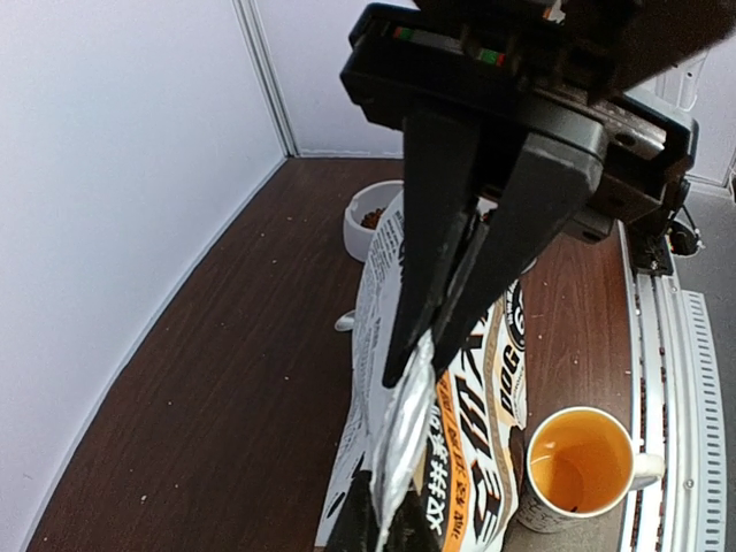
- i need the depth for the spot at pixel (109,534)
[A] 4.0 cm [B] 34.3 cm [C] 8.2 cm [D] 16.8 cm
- B
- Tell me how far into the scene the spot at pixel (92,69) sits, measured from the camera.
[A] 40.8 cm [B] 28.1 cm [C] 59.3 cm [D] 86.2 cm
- A
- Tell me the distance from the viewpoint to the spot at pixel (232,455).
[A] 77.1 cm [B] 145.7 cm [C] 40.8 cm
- C
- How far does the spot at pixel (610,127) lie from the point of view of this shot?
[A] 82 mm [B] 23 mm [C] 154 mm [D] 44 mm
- A
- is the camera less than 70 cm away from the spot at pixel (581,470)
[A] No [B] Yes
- B
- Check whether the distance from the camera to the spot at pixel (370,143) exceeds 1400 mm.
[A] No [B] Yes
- A
